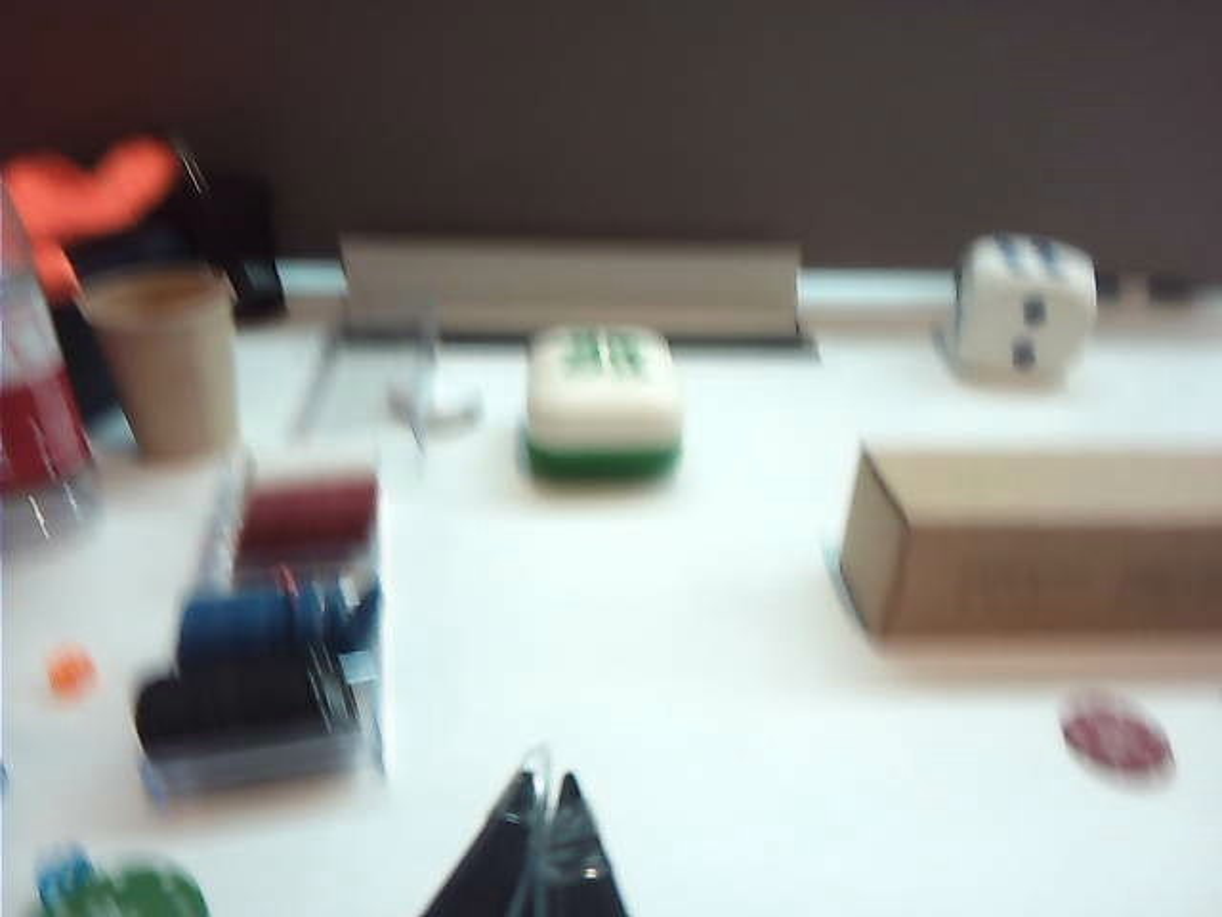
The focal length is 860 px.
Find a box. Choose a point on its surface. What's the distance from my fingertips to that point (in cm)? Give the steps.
Where the fingertips would meet: at (542, 808), depth ≈ 9.5 cm
Box: at (965, 543), depth ≈ 34.7 cm
Forward = object depth − fingertip depth = 34.7 − 9.5 = 25.2 cm
Right of the fingertips ≈ 14.4 cm
Down from the fingertips ≈ -0.5 cm
Straight-line distance = √(forward² + right² + down²) = √(25.2² + 14.4² + (-0.5)²) = 29.0 cm
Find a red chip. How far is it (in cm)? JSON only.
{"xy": [1104, 730], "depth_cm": 33.5}
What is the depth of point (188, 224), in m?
0.64
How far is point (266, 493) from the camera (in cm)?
39.5
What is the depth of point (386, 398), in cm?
56.1
